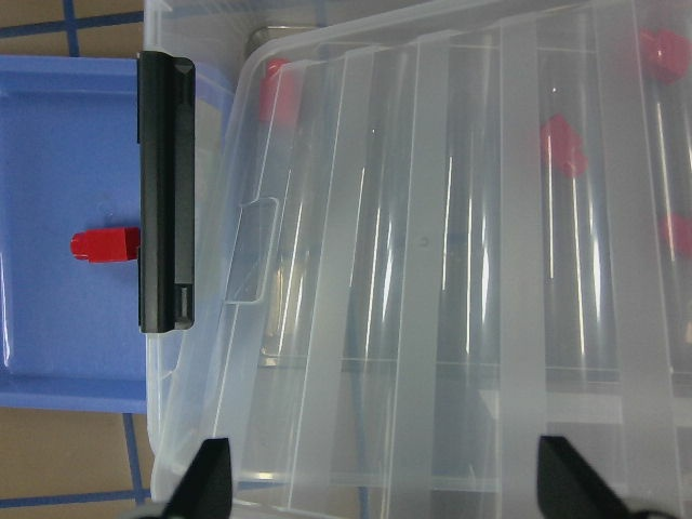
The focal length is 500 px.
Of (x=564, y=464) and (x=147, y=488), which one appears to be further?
(x=147, y=488)

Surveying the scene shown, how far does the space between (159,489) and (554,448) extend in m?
0.255

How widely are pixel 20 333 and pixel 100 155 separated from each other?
0.651 feet

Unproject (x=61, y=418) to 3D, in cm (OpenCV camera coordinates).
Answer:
(-30.0, 16.6, 51.7)

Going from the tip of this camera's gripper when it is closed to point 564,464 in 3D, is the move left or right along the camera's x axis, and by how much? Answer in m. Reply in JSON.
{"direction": "right", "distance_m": 0.043}

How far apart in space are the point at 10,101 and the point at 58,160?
0.069 meters

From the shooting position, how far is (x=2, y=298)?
500 millimetres

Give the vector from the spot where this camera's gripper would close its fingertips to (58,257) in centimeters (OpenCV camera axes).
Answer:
(-30.1, -5.9, 33.4)

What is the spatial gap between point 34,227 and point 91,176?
76 millimetres

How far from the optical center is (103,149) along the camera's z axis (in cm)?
48.6

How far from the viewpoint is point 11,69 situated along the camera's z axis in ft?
1.501

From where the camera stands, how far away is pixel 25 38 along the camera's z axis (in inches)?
18.96

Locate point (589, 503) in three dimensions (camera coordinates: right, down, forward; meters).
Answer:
(0.054, 0.055, 0.113)

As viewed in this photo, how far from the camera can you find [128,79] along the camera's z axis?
0.461 metres

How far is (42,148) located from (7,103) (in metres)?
0.052

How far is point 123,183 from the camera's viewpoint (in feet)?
1.604

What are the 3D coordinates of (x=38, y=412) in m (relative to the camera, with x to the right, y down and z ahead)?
(-0.324, 0.160, 0.517)

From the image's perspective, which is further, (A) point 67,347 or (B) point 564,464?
(A) point 67,347

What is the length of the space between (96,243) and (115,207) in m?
0.041

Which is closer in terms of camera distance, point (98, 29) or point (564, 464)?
point (564, 464)

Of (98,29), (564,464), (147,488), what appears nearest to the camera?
(564,464)

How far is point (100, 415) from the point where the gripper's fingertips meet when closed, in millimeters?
458

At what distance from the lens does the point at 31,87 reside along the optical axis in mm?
467

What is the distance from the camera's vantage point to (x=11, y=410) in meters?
0.517

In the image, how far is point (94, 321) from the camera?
50.3 cm

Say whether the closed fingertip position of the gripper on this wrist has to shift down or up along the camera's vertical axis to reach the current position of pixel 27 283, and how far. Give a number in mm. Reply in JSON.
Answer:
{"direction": "up", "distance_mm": 34}

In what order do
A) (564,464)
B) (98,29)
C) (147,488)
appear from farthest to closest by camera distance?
(147,488) > (98,29) > (564,464)
